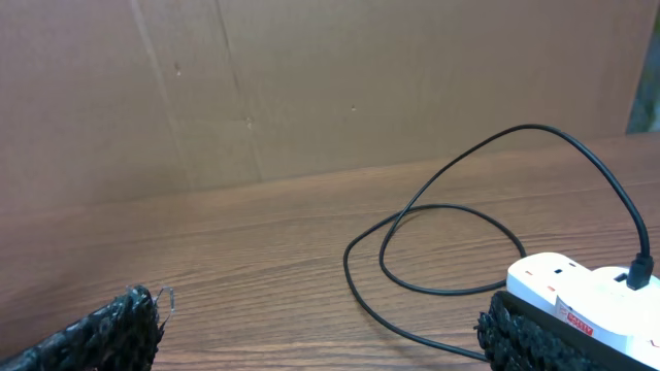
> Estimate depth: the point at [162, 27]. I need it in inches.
21.8 inches
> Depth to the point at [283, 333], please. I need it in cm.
32.2 centimetres
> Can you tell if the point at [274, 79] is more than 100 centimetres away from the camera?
nope
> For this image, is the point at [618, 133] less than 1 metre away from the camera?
yep
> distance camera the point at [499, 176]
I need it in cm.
52.6 centimetres
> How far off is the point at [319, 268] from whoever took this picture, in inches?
15.7 inches
